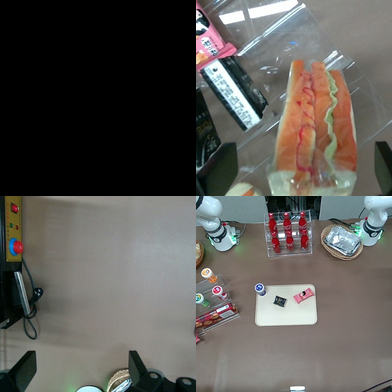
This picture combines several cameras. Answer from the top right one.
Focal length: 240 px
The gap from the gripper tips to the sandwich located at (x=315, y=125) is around 0.6 inches.
